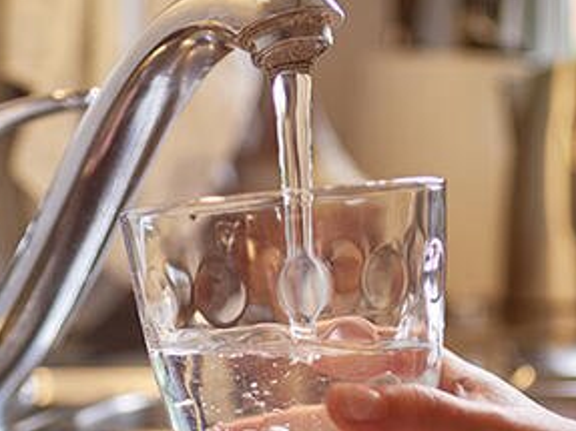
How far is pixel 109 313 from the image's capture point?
123 centimetres

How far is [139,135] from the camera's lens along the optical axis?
540mm

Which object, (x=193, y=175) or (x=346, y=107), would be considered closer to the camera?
(x=193, y=175)

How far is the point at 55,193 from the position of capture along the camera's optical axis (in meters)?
0.56

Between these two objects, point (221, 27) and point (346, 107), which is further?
point (346, 107)

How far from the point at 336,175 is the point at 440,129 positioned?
0.31m

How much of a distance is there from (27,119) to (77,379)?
285 millimetres

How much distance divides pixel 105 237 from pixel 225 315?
18cm

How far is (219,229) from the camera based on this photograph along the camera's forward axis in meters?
0.39

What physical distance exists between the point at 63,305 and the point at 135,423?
0.16 m

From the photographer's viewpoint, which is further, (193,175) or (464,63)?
(464,63)

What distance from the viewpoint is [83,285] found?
59cm

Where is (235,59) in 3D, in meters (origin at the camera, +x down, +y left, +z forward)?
(-0.12, 0.04, 1.10)

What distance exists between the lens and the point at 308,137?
0.41 metres

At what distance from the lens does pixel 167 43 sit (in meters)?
0.50

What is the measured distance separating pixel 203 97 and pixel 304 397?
0.72 m

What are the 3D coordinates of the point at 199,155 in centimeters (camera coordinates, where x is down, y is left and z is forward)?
(-5, 7, 109)

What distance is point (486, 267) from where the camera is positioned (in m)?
1.49

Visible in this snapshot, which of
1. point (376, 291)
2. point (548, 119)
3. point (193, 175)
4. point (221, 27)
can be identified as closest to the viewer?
point (376, 291)

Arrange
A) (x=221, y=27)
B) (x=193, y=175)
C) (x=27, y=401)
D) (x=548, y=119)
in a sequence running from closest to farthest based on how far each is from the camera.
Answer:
(x=221, y=27) → (x=27, y=401) → (x=193, y=175) → (x=548, y=119)

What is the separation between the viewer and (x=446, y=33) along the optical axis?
1.70 metres

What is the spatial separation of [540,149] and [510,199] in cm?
7

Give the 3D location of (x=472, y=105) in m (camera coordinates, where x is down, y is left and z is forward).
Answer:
(-0.12, -0.20, 1.55)
